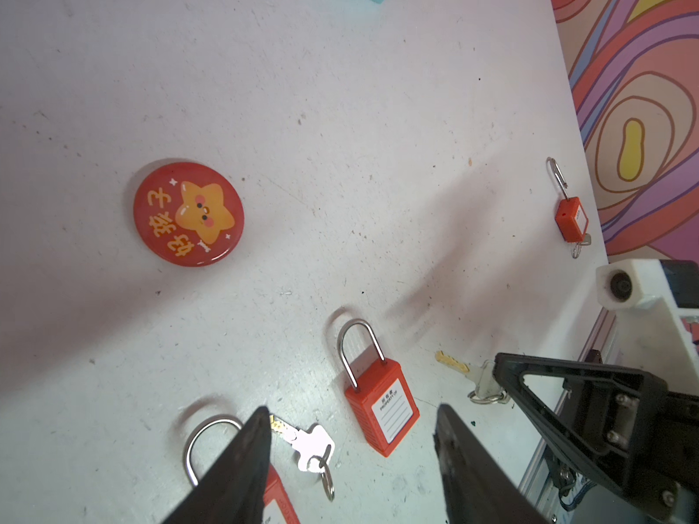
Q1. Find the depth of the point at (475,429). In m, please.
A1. 0.283m

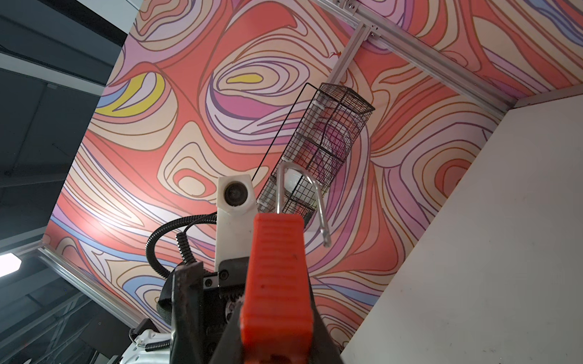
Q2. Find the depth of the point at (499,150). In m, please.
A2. 0.536m

